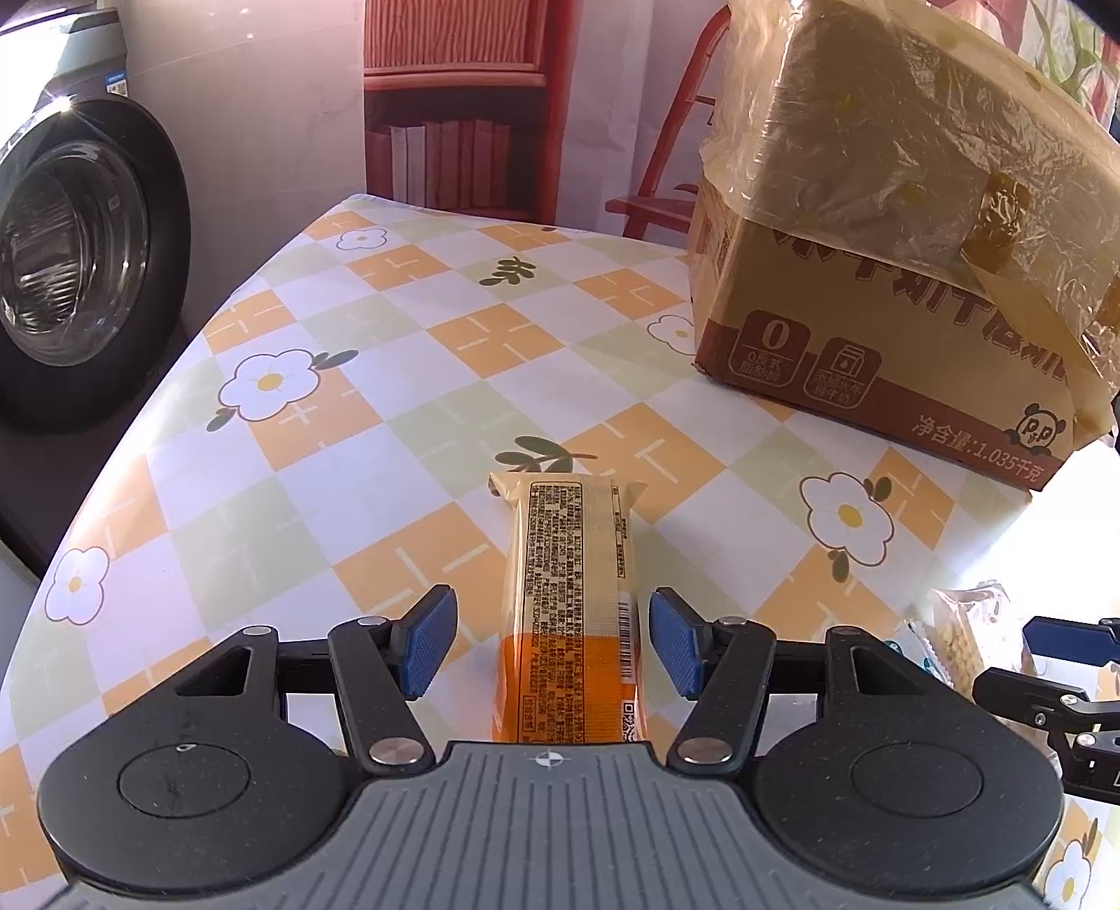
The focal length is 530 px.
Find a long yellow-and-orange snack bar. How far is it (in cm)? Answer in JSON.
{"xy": [571, 603], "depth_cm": 14.1}
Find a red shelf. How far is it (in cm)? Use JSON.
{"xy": [456, 106], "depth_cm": 42.5}
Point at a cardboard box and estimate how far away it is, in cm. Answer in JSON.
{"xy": [904, 281], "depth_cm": 19.5}
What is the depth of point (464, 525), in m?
0.20
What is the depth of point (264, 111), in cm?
61.2
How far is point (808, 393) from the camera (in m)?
0.26
